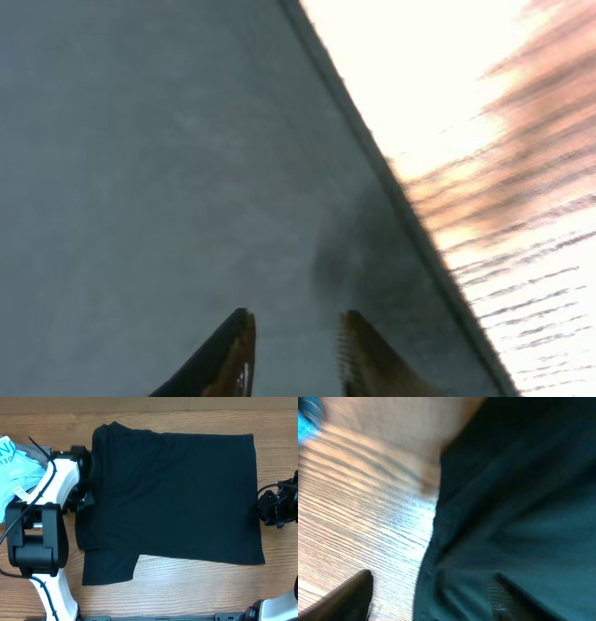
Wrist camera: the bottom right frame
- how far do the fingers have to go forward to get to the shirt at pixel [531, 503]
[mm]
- 23 mm
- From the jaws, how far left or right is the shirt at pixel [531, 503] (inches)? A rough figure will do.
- Right: 2 in
